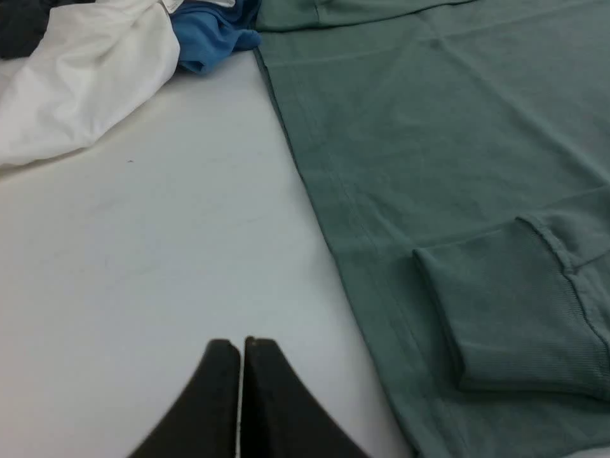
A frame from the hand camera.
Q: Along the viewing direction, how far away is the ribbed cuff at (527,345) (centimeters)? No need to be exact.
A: The ribbed cuff at (527,345) sits about 24 cm away.
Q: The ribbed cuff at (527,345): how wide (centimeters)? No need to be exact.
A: Roughly 6 cm.
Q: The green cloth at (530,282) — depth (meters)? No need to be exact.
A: The depth is 0.26 m.
